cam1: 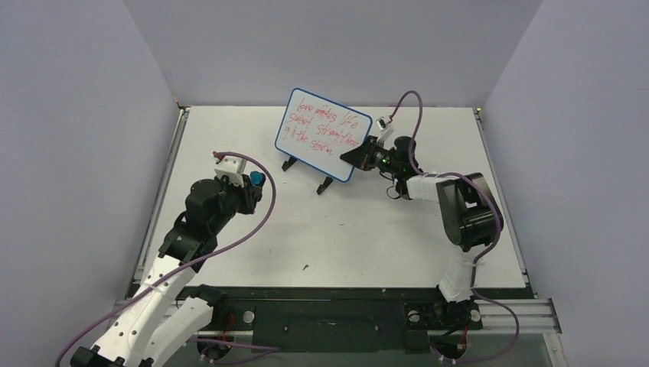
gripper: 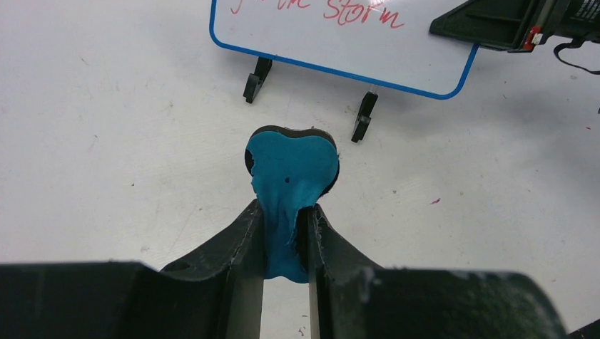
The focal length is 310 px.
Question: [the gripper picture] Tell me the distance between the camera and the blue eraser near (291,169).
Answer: 11.9 cm

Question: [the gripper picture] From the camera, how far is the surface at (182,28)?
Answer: 44.3 cm

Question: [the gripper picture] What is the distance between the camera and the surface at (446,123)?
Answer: 44.6 cm

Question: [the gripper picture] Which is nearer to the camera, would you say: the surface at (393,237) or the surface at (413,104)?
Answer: The surface at (393,237)

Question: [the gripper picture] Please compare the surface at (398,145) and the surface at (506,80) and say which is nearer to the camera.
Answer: The surface at (398,145)

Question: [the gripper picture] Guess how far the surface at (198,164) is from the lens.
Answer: 37.5 cm

